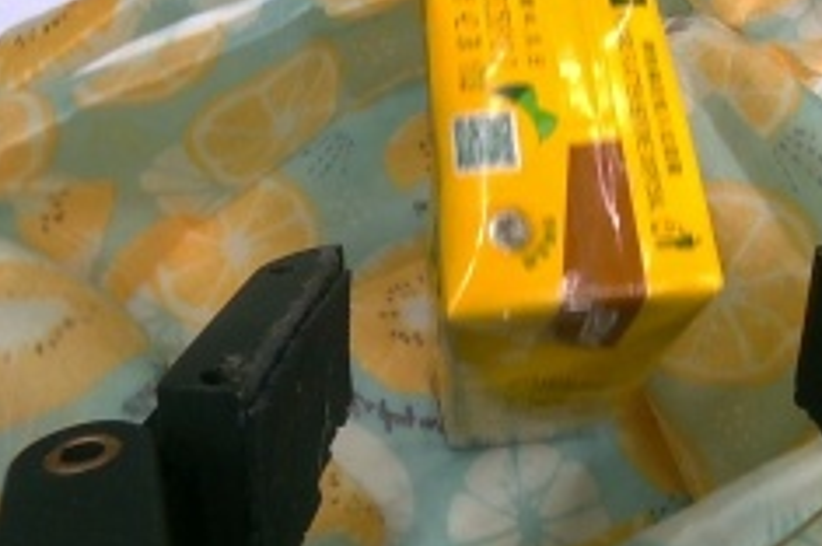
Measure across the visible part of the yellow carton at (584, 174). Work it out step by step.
True span: about 3.9 cm
Opposite edges: (437, 183), (699, 168)
Span in pixels = sqrt((699 - 437)^2 + (183 - 168)^2) = 262 px
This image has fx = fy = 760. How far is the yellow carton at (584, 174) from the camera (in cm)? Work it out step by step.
Distance from the camera = focal length * true span / span in pixels = 760 * 3.9 / 262 = 11.3 cm
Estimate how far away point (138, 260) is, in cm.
20.4
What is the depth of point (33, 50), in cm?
17.1
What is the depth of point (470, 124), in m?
0.11
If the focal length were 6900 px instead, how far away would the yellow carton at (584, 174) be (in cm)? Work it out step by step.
Distance from the camera = focal length * true span / span in pixels = 6900 * 3.9 / 262 = 102.7 cm
